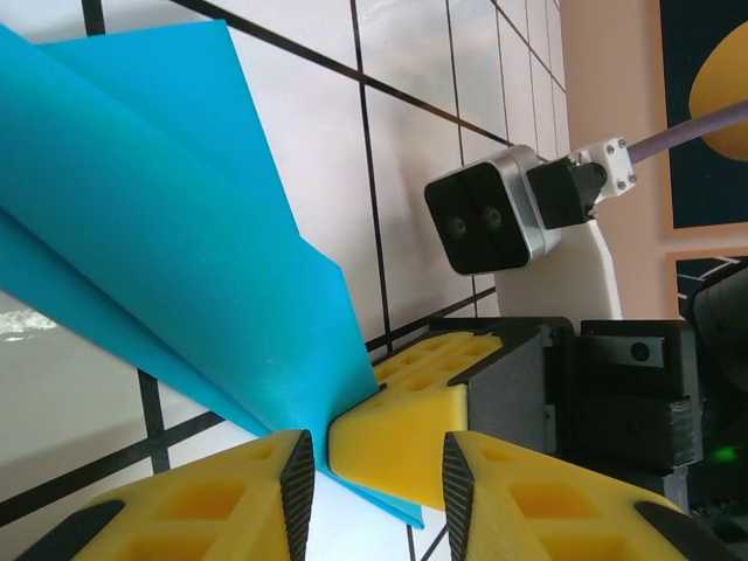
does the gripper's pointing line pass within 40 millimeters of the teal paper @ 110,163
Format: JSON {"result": false}
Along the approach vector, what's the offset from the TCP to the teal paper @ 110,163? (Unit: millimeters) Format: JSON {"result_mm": 17}
